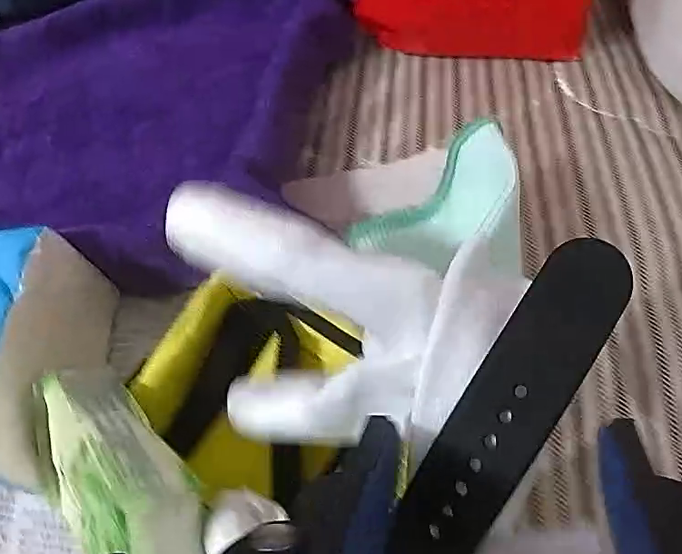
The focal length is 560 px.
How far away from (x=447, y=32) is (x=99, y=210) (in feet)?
0.61

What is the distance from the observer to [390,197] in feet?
0.70

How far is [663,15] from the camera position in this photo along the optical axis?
202 mm

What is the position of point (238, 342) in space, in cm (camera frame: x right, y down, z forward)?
(-3.4, 2.1, 17.9)

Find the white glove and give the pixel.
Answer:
(326, 306)

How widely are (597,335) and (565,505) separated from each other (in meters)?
0.07

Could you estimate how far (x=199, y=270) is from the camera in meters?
0.20

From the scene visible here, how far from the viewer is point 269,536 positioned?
0.08 metres

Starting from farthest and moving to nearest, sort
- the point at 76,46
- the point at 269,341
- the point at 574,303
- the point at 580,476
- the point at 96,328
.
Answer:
the point at 76,46, the point at 96,328, the point at 269,341, the point at 580,476, the point at 574,303

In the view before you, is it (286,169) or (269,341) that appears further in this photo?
(286,169)

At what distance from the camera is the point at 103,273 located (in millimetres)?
215

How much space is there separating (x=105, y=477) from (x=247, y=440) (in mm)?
51

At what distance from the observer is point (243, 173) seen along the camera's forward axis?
0.621 feet

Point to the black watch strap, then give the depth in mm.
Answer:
(489,444), 110 mm

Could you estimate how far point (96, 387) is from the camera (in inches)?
6.24

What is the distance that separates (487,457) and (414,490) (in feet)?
0.06

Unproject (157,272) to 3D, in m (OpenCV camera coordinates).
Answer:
(-0.072, -0.002, 0.208)

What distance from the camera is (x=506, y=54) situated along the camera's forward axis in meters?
0.25

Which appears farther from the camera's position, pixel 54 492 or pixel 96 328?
pixel 96 328
